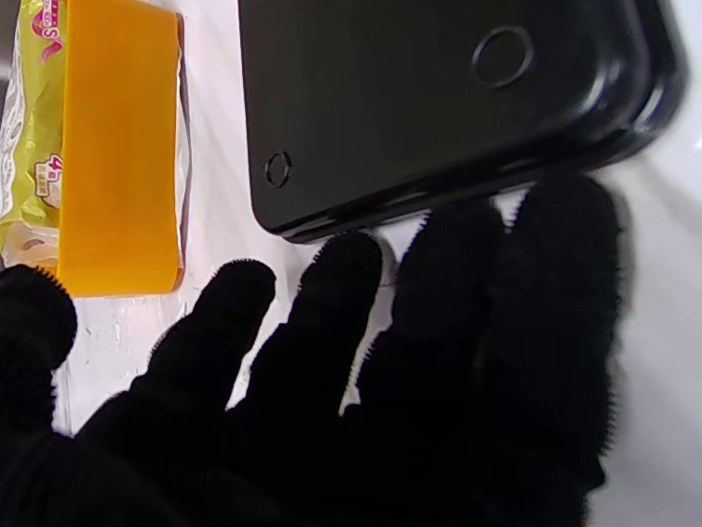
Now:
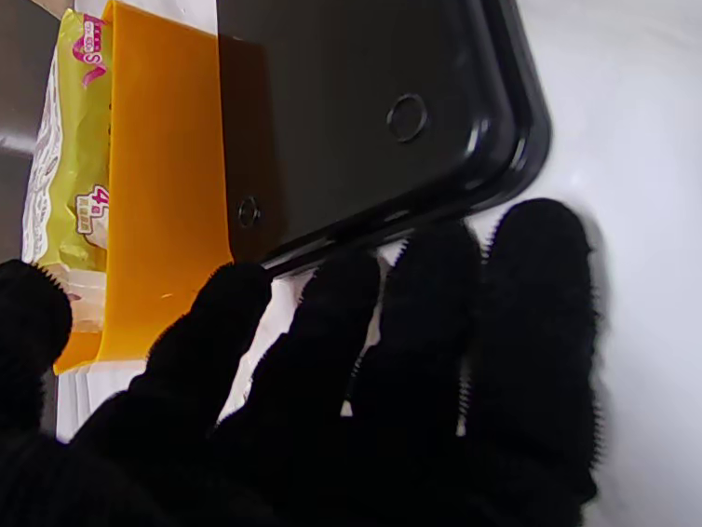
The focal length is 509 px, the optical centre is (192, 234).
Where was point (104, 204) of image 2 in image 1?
[59, 170]
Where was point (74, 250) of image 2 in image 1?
[34, 210]
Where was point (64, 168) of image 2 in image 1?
[25, 138]
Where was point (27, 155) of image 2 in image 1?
[5, 83]
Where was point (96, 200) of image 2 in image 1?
[52, 167]
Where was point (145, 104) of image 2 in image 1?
[96, 81]
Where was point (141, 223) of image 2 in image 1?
[90, 189]
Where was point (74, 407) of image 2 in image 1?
hidden
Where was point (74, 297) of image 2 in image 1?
[35, 245]
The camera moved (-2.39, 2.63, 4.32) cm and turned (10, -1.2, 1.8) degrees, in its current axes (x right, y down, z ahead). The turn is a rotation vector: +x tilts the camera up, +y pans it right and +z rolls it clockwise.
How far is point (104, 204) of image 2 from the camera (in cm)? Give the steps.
Same point in image 1: (59, 170)
Lens distortion: small
With the camera's turn undone = (59, 170) rotated by (-10, 1.2, -1.8) degrees = (71, 263)
Shift in y = 263 - 204 = 59 px
Pixels from centre = 263 - 234 = 29 px
Depth = (focal length * move down - pixels from centre * move ahead) / shift = (509 * 2.63 - 29 * 4.32) / 59 = (1338.67 - 125.28) / 59 = 1213.39 / 59 = 20.6 cm
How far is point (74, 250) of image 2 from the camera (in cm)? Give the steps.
Same point in image 1: (34, 210)
Lens distortion: small
With the camera's turn undone = (34, 210) rotated by (-10, 1.2, -1.8) degrees = (45, 304)
Shift in y = 304 - 250 = 54 px
Pixels from centre = 304 - 234 = 70 px
Depth = (focal length * move down - pixels from centre * move ahead) / shift = (509 * 2.63 - 70 * 4.32) / 54 = (1338.67 - 302.4) / 54 = 1036.27 / 54 = 19.2 cm
